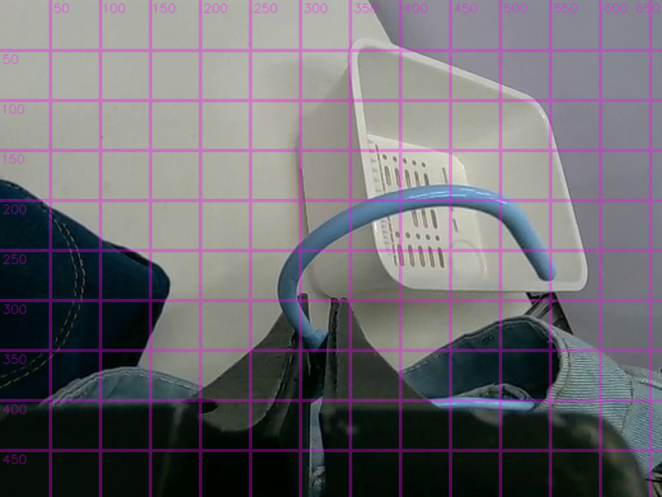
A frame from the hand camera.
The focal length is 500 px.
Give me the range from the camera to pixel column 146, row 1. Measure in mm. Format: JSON {"value_mm": 600}
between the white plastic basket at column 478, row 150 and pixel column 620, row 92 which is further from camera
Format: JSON {"value": "white plastic basket at column 478, row 150"}
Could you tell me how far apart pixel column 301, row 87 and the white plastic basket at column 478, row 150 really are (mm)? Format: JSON {"value_mm": 292}
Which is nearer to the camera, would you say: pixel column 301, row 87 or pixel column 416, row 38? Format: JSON {"value": "pixel column 301, row 87"}
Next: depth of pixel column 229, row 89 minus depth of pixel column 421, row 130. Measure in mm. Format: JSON {"value_mm": -102}
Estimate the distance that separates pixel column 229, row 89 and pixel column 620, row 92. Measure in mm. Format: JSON {"value_mm": 525}
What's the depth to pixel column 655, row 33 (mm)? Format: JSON {"value_mm": 618}
